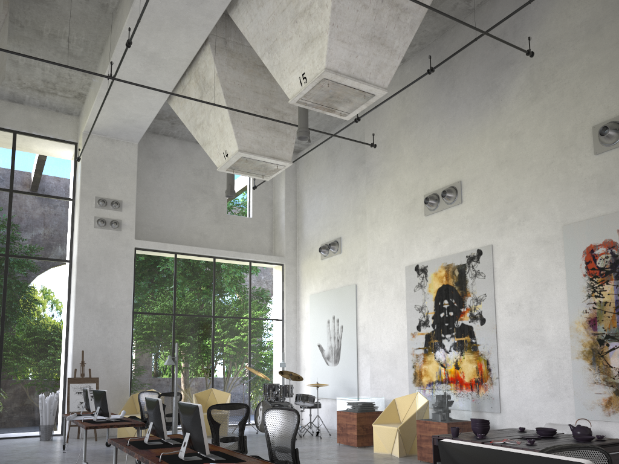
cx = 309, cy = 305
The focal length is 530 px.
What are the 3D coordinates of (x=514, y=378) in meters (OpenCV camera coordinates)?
(3.51, 1.25, 9.09)

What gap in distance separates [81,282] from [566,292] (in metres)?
11.0

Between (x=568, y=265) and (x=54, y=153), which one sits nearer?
(x=568, y=265)

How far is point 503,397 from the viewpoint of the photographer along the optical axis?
30.4 ft

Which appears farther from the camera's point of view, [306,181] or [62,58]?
[306,181]

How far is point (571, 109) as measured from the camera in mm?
8472

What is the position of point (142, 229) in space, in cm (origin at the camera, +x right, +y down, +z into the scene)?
(-476, -218, 1513)

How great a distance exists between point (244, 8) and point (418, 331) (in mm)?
6893

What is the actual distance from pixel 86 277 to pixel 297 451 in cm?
979

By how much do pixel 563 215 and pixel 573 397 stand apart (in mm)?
2862

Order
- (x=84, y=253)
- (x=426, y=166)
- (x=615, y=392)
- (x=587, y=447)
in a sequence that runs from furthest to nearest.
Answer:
(x=84, y=253)
(x=426, y=166)
(x=615, y=392)
(x=587, y=447)

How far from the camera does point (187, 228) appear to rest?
52.0 feet

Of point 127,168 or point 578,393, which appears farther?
point 127,168

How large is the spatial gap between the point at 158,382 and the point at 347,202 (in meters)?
23.1

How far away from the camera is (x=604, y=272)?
25.7ft

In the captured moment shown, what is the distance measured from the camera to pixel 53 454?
34.3ft

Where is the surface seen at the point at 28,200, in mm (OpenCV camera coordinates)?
(-16348, -6113, 30913)

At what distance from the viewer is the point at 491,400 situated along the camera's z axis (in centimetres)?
947

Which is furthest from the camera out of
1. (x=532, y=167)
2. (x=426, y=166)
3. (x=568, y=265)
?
(x=426, y=166)

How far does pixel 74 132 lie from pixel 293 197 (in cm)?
653

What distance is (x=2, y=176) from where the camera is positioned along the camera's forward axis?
99.7ft

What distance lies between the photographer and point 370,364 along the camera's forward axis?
12530mm

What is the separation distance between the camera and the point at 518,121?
934 centimetres
